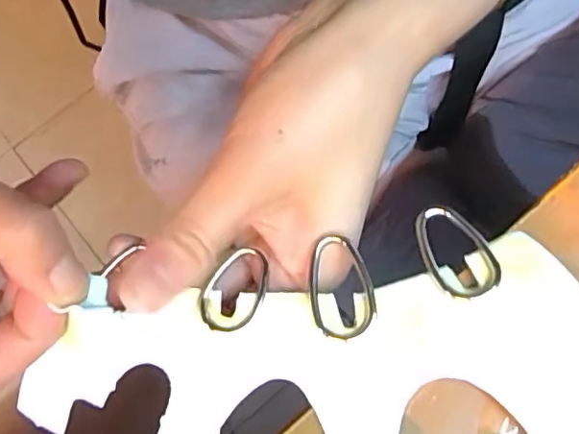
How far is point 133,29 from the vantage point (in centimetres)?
38.2

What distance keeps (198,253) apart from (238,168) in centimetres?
2.8

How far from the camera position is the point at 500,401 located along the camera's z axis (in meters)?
0.17

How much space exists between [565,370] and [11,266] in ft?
0.52

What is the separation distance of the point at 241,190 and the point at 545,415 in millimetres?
110

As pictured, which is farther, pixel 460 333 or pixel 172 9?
pixel 172 9

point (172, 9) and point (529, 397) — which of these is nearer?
point (529, 397)

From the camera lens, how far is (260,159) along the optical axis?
17.2cm

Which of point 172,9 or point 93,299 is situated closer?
point 93,299

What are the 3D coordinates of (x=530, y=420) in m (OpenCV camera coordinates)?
(0.070, 0.059, 0.167)

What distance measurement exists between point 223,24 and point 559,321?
25.4 centimetres

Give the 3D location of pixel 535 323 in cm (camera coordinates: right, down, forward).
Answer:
(7.3, 3.1, 17.1)

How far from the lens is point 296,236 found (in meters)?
0.19

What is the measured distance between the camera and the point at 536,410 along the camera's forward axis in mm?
167

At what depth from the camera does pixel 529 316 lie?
17.2cm

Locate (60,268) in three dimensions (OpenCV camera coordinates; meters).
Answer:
(-0.067, 0.015, 0.170)

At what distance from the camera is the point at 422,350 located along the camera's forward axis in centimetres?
17.1

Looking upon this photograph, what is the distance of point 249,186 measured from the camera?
0.17 m

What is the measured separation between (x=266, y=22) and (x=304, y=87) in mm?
181

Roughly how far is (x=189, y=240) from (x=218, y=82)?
21.3 centimetres

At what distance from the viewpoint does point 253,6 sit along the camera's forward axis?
0.33 meters
